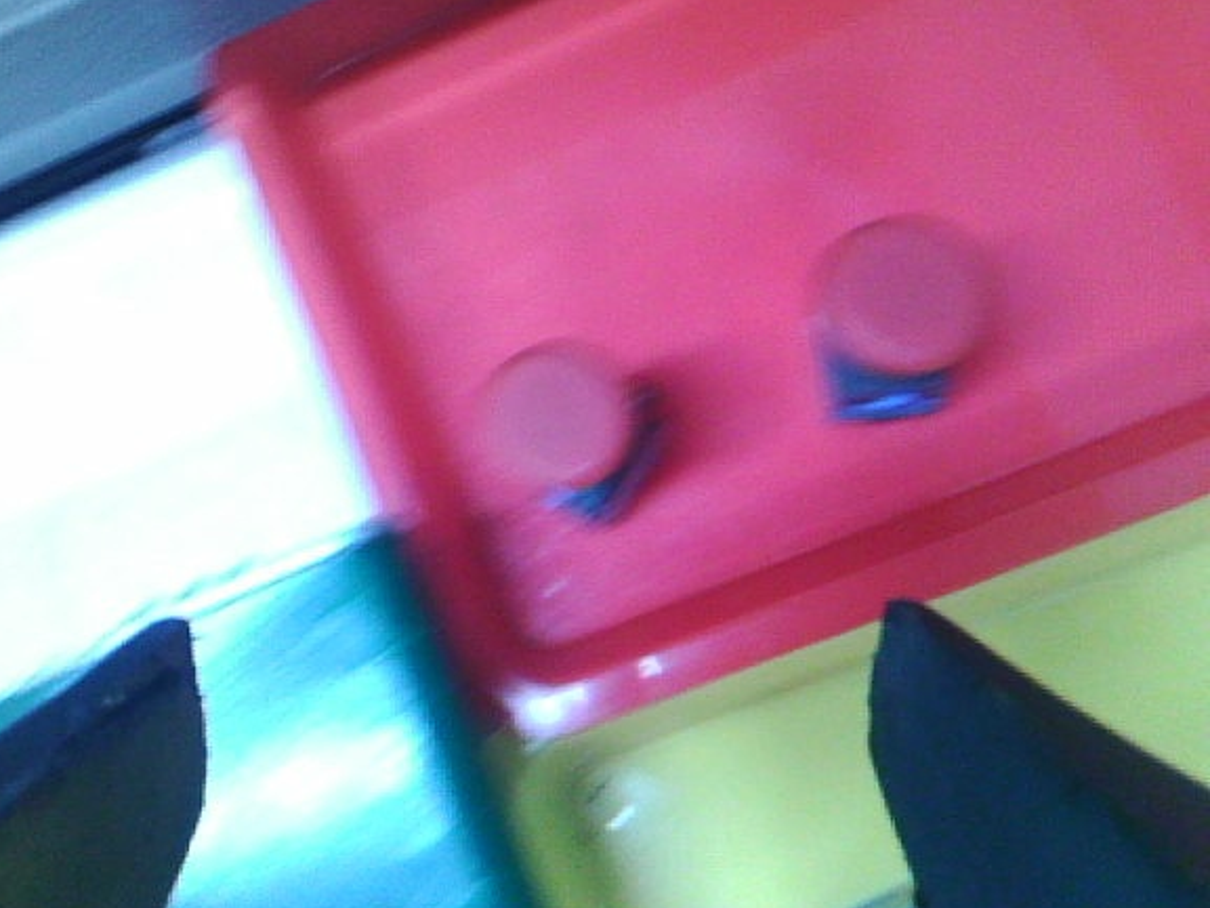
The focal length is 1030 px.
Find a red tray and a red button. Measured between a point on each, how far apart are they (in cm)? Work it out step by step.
Red tray: pixel (614, 156), depth ≈ 34.5 cm
Red button: pixel (904, 293), depth ≈ 23.5 cm
Offset in the image plane ≈ 8.1 cm
Depth offset = 34.5 − 23.5 = 11.0 cm
Total distance = √(offset in the image plane² + depth offset²) = √(8.1² + 11.0²) = 13.7 cm
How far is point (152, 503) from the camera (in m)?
0.347
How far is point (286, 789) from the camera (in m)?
0.252
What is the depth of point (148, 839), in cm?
9.8
